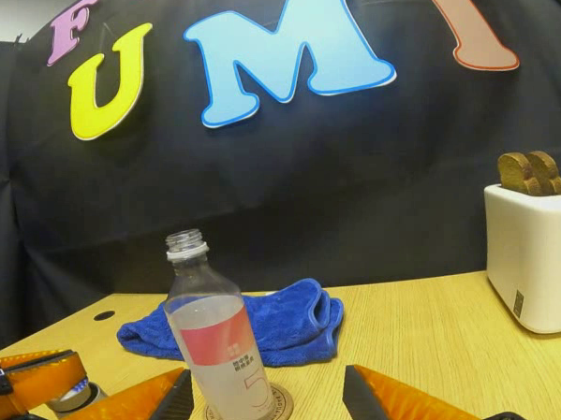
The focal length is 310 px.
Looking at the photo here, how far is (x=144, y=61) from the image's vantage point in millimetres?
587

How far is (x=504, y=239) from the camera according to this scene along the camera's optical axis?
0.975 feet

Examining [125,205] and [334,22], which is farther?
[125,205]

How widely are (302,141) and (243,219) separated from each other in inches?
7.62

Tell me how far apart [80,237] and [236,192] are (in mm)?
521

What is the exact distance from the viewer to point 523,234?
9.23 inches

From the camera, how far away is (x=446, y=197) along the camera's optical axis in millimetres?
431

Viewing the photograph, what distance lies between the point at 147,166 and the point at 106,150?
0.15 m

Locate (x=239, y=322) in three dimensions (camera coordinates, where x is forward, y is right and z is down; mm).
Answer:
(182, -27, 82)

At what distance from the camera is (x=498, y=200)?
0.30 metres

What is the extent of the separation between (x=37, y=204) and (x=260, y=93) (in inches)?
32.89

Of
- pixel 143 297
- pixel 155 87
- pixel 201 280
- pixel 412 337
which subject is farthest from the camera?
pixel 143 297

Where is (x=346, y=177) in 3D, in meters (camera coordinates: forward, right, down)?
(0.482, 0.106, -0.062)

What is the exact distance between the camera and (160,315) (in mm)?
456

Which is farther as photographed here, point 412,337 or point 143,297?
point 143,297

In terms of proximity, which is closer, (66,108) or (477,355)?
(477,355)

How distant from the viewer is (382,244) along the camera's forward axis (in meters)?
0.48

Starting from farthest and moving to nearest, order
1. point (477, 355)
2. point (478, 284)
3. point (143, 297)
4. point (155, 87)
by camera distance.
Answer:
point (143, 297), point (155, 87), point (478, 284), point (477, 355)

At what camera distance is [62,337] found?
0.49 metres

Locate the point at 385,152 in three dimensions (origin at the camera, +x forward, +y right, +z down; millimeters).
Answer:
(454, 166, -106)

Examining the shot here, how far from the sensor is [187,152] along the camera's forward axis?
0.57 meters

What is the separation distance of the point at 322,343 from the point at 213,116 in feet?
1.57

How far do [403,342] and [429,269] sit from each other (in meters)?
0.20
